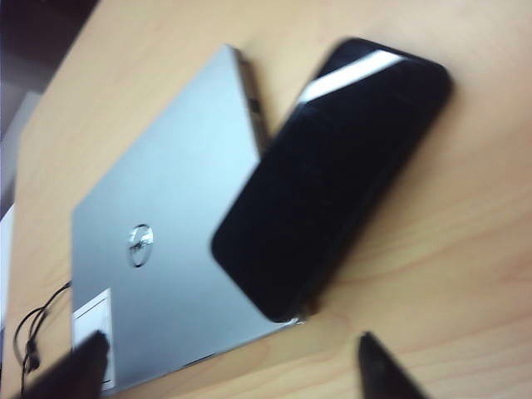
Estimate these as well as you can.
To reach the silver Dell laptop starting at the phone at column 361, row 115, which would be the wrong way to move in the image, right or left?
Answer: right
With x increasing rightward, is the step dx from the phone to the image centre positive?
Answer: no
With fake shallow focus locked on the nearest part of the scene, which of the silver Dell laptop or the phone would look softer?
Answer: the silver Dell laptop
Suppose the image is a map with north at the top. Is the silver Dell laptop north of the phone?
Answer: no
